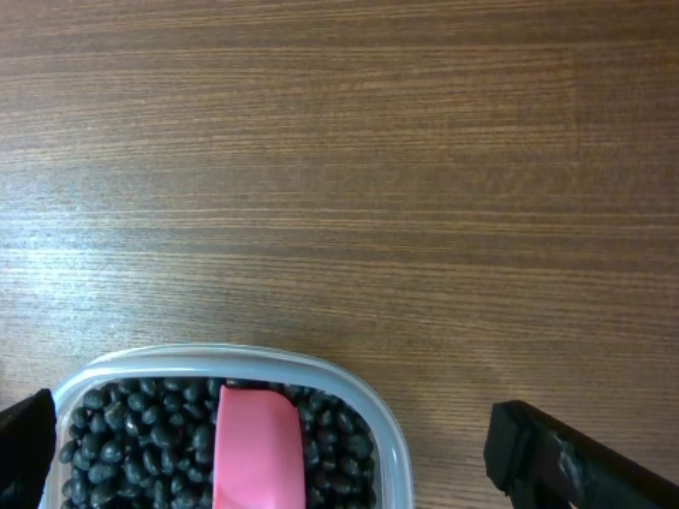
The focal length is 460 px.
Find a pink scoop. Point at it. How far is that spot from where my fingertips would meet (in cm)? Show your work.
Where the fingertips would meet: pixel (277, 421), depth ≈ 9.5 cm
Pink scoop: pixel (259, 467), depth ≈ 17.6 cm
Ahead = object depth − fingertip depth = 17.6 − 9.5 = 8.1 cm
Right of the fingertips ≈ -0.7 cm
Down from the fingertips ≈ 4.8 cm
Straight-line distance = √(ahead² + right² + down²) = √(8.1² + (-0.7)² + 4.8²) = 9.4 cm
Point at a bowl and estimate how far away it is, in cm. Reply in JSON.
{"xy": [228, 361], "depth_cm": 18.6}
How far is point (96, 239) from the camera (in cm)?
28.6
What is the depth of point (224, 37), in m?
0.28
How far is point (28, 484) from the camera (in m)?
0.09
